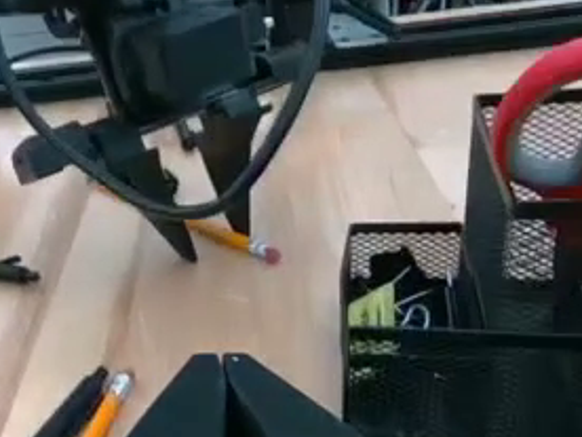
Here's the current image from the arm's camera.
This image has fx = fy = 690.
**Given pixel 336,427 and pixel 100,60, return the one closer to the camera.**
Pixel 336,427

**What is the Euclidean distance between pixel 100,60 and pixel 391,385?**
~23.1 cm

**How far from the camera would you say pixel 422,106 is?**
~59.3 cm

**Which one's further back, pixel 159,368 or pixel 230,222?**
Pixel 230,222

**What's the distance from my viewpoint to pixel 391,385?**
~26.1 cm

